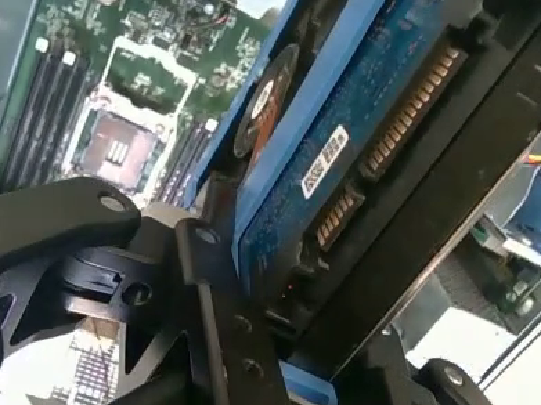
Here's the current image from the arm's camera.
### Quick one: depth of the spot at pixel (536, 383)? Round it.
41 centimeters

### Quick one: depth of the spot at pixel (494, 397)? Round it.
41 centimeters

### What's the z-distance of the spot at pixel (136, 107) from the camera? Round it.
44 centimeters

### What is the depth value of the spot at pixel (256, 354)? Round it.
8 centimeters

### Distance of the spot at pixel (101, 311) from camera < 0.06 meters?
nope

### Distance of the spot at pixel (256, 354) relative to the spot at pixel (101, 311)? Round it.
3 centimeters

